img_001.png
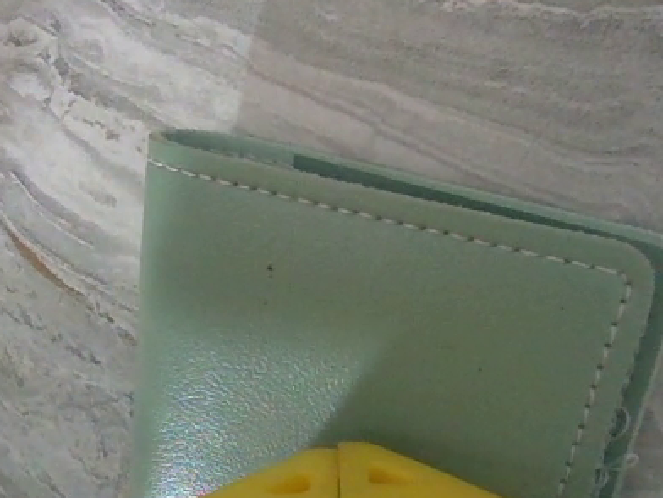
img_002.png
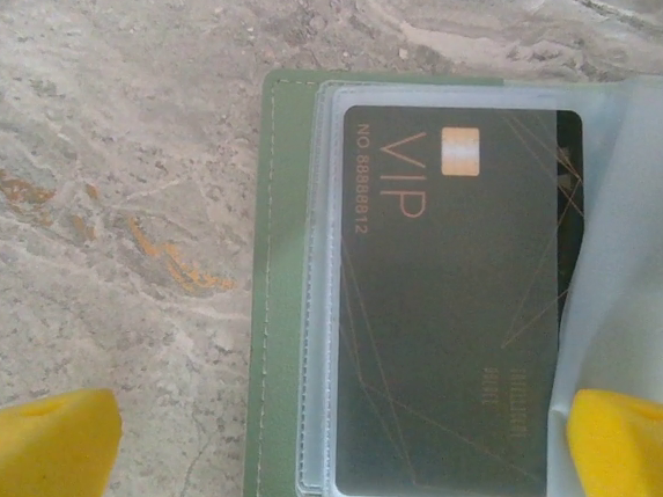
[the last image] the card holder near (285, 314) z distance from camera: 10.4 cm
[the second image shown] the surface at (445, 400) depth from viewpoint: 9.8 cm
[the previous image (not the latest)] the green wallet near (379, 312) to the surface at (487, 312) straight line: 1.4 cm
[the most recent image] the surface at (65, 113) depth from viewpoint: 12.2 cm
